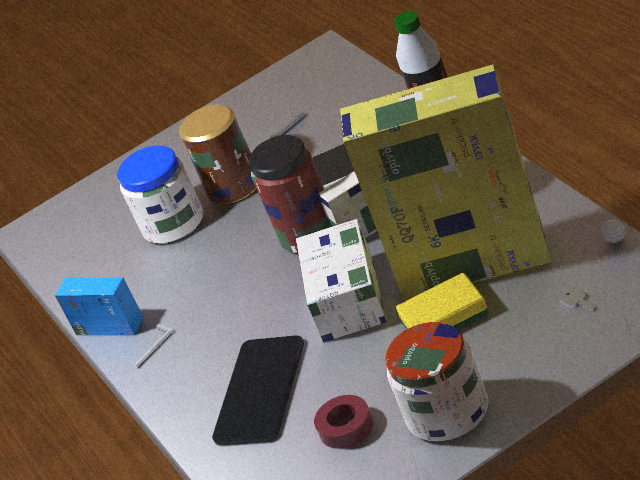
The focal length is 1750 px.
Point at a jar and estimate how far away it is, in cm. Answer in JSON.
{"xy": [159, 194], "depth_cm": 216.2}
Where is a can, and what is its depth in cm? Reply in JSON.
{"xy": [218, 153], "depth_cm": 218.6}
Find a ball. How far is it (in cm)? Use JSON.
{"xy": [613, 231], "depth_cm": 193.3}
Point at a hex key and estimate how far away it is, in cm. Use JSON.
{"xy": [155, 345], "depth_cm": 205.7}
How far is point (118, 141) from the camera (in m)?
3.999
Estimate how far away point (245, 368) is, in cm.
197.0
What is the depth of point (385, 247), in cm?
193.5
